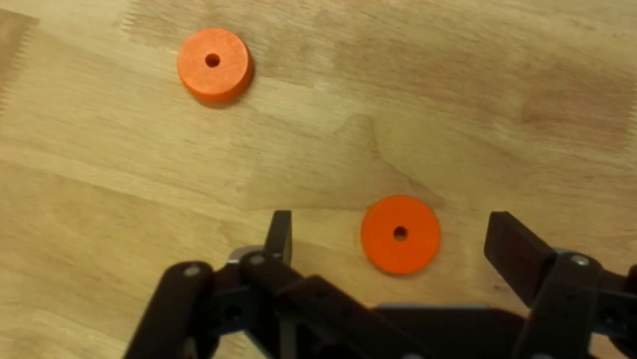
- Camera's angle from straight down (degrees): 7
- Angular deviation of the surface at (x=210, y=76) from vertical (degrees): 88
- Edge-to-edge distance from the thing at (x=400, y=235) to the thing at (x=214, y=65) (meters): 0.086
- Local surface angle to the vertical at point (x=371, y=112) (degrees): 90
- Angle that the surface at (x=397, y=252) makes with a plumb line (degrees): 86
